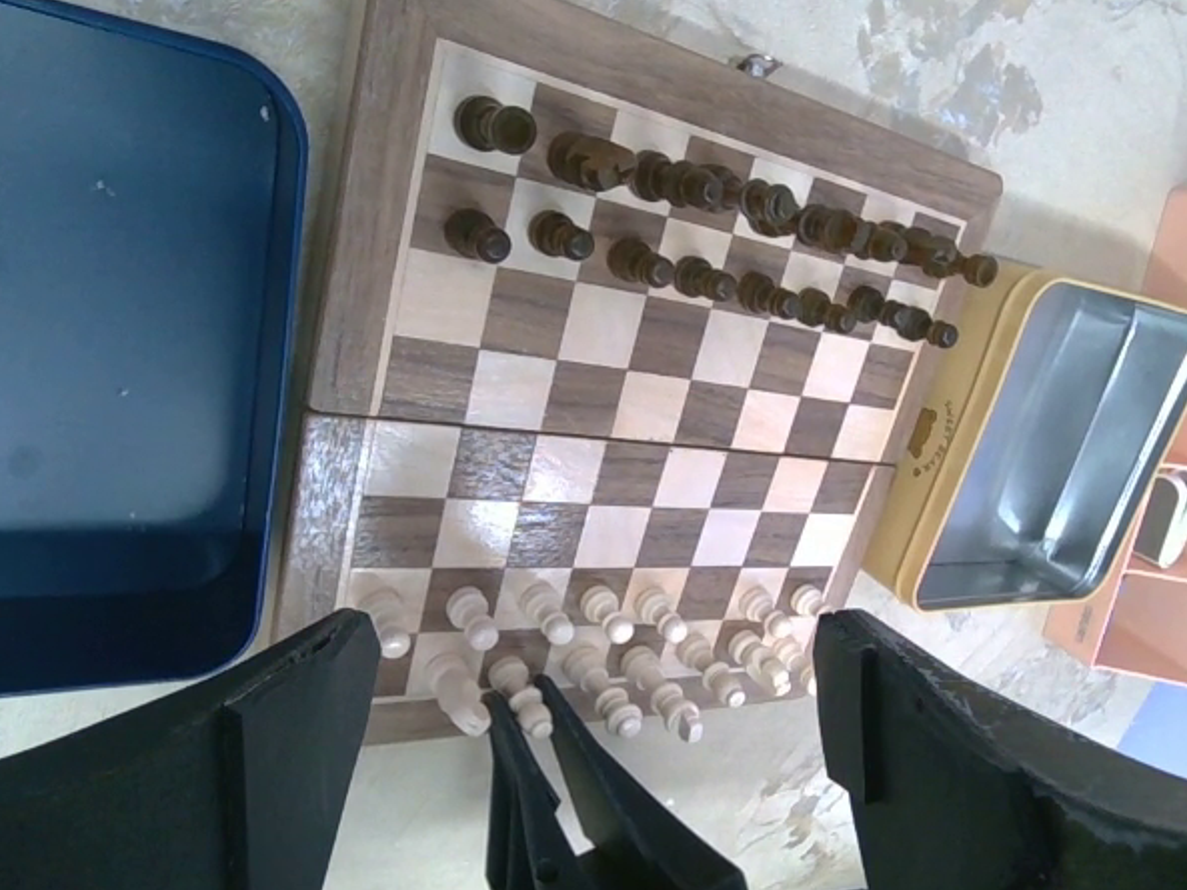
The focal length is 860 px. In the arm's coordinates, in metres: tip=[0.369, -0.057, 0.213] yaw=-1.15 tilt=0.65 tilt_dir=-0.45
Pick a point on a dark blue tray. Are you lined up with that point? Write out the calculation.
Dark blue tray: pixel (47, 153)
Going straight down, the gripper lands at: (362, 365)
Offset right in the picture ≈ -0.074 m
Offset up in the picture ≈ 0.067 m
Picture right, in the arm's axes = (cos(yaw), sin(yaw)) = (cos(-1.15), sin(-1.15)) = (0.408, -0.913)
Picture up, in the arm's axes = (-sin(yaw), cos(yaw)) = (0.913, 0.408)
Move = offset right * picture right + offset up * picture up = -0.074 * (0.408, -0.913) + 0.067 * (0.913, 0.408) = (0.031, 0.095) m
Target = tip + move = (0.369, -0.057) + (0.031, 0.095) = (0.400, 0.038) m
Length of the move = sqrt(0.031^2 + 0.095^2) = 0.100 m
Lined up (within 0.02 m)? 0.100 >= 0.02, so no
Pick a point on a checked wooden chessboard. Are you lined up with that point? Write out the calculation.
Checked wooden chessboard: pixel (583, 429)
Going straight down, the gripper lands at: (362, 365)
Offset right in the picture ≈ 0.080 m
Offset up in the picture ≈ -0.038 m
Picture right, in the arm's axes = (cos(yaw), sin(yaw)) = (cos(-1.15), sin(-1.15)) = (0.408, -0.913)
Picture up, in the arm's axes = (-sin(yaw), cos(yaw)) = (0.913, 0.408)
Move = offset right * picture right + offset up * picture up = 0.080 * (0.408, -0.913) + (-0.038) * (0.913, 0.408) = (-0.002, -0.089) m
Target = tip + move = (0.369, -0.057) + (-0.002, -0.089) = (0.367, -0.146) m
Length of the move = sqrt((-0.002)^2 + (-0.089)^2) = 0.089 m
Lined up (within 0.02 m)? 0.089 >= 0.02, so no
